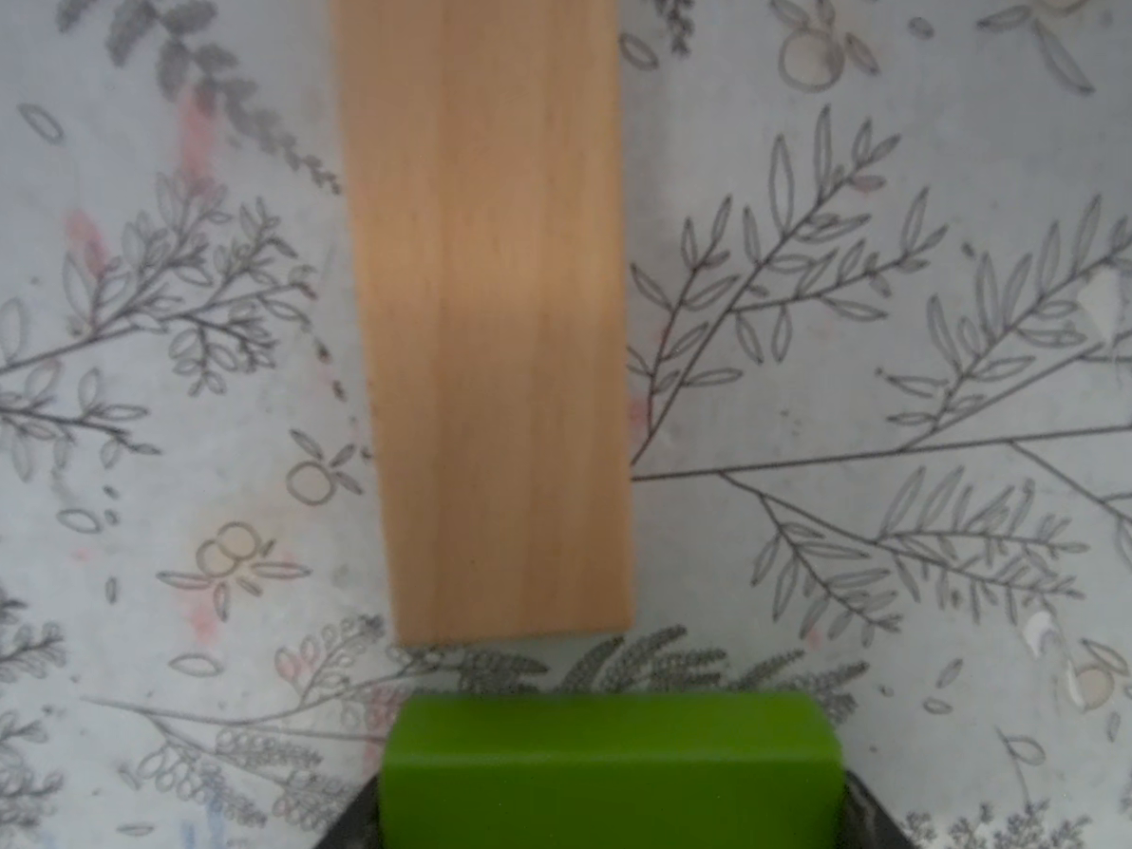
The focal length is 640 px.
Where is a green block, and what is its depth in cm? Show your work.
Pixel: (579, 820)
Edge pixels: (381, 825), (836, 823)
Apparent span = √((836 - 381)² + (825 - 823)²) = 455 px
Physical span ≈ 5.9 cm
Distance = focal length × physical span / apparent span = 640 × 5.9 / 455 = 8.3 cm
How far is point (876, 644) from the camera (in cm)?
9.9
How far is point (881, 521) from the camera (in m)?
0.095
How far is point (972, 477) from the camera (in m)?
0.095
